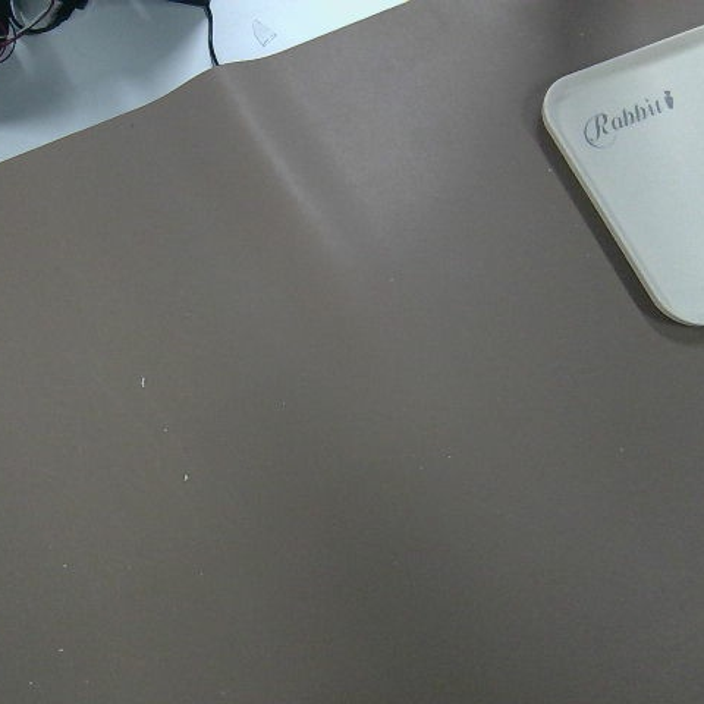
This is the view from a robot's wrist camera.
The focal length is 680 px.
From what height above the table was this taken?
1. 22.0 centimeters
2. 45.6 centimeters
2.
